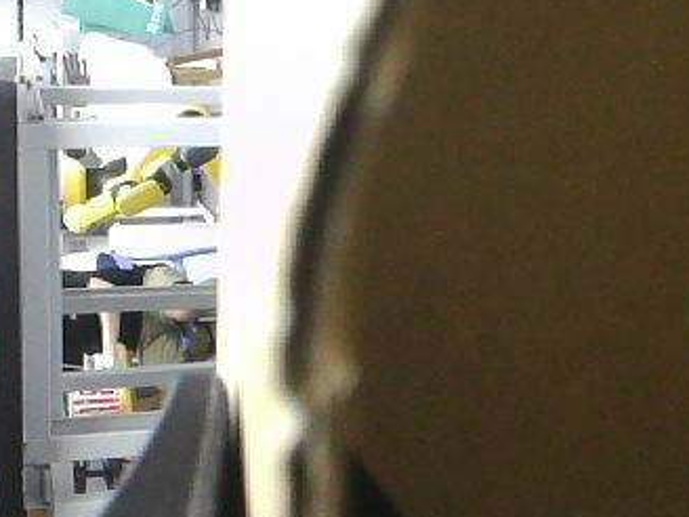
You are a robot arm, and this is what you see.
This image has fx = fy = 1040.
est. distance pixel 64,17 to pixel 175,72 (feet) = 1.3
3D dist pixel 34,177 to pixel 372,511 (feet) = 5.6
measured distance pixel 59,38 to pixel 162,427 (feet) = 11.0
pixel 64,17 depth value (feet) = 10.9
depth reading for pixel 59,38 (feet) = 10.7
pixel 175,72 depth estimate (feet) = 11.1
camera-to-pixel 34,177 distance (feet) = 5.6
